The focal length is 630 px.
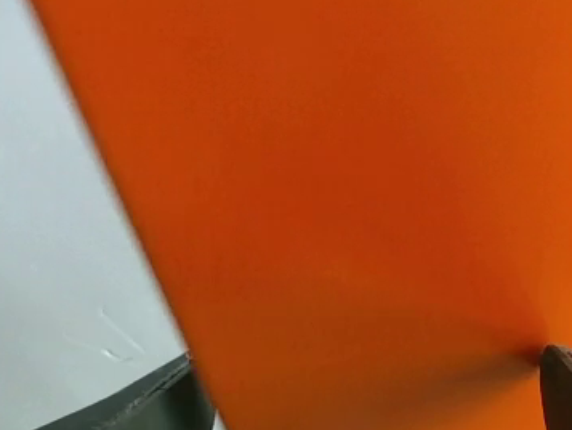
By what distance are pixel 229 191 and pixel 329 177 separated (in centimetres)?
1.7

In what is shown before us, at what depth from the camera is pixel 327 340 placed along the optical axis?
0.409 feet

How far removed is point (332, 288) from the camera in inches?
4.72

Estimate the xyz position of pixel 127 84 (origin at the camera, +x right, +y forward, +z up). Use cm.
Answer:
(-2.3, 9.9, 1.9)

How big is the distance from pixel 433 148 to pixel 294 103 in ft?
0.088

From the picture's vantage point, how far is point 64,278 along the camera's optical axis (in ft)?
1.995

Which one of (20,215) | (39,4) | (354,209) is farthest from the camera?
(20,215)

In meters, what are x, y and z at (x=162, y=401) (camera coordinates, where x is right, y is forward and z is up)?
(-0.022, 0.114, -0.034)

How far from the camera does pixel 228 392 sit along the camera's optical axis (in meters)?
0.125

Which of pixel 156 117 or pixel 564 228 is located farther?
pixel 564 228

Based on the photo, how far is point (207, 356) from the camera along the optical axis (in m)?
0.120

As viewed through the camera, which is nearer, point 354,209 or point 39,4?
point 39,4

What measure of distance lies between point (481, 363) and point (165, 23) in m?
0.094

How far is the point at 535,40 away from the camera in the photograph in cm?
10.8

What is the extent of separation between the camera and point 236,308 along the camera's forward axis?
118 millimetres

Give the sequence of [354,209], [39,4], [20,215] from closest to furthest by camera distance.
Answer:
[39,4] < [354,209] < [20,215]

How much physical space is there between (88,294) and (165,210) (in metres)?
0.537

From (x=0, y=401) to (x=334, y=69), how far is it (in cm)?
60.9

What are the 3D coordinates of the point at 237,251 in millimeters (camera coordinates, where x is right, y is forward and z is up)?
(-8, 113, -7)

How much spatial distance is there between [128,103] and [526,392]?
0.108 metres

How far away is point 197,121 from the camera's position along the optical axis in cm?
10.3

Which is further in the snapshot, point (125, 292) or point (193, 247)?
point (125, 292)

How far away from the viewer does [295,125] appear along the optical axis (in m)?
0.107
